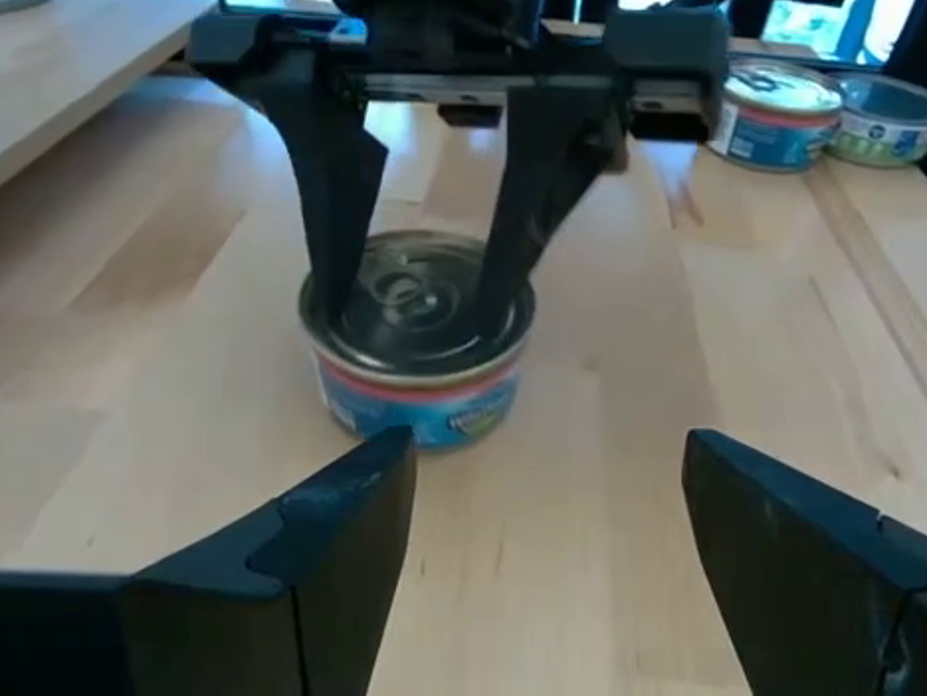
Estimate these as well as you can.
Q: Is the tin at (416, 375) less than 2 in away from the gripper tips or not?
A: no
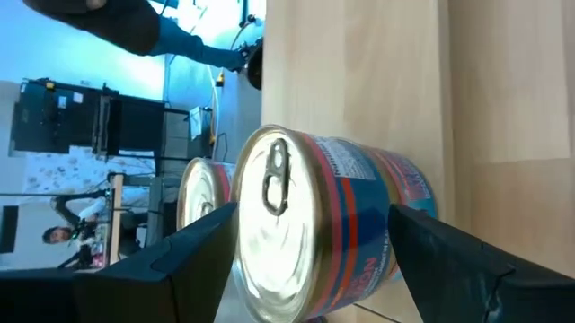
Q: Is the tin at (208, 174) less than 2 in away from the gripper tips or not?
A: no
